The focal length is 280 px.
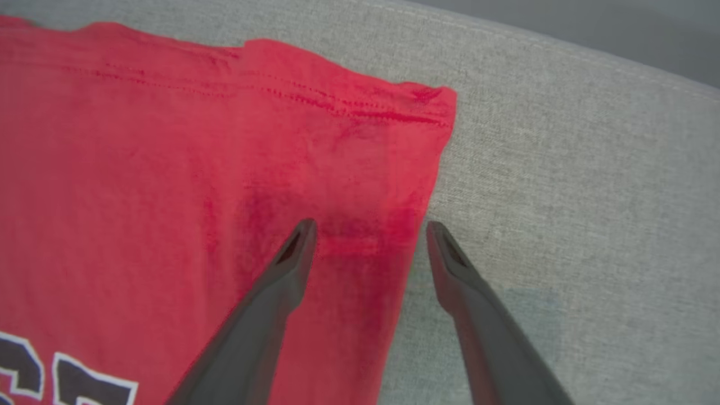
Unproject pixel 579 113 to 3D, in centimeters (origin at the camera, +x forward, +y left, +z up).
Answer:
(12.2, -9.9, 3.9)

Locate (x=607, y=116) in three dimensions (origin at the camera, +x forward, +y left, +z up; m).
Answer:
(0.121, -0.112, 0.039)

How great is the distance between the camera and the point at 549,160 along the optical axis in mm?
122

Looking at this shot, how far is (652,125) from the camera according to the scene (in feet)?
0.394

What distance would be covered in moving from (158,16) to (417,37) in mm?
125

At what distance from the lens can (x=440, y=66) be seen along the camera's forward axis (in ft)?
0.408

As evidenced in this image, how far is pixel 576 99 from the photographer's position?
0.399 ft

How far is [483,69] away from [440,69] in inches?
0.77

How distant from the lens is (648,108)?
12.0 cm

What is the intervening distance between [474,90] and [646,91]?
0.264 feet

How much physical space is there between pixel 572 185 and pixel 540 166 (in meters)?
0.017

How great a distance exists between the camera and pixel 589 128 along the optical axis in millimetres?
121

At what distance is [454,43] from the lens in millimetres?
124

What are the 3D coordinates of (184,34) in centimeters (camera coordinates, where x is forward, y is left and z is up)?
(13.0, 8.4, 8.0)

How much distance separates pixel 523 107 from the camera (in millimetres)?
123

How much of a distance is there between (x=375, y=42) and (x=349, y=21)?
16mm

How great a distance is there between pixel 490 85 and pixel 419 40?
0.125 ft

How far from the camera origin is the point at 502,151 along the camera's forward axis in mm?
122
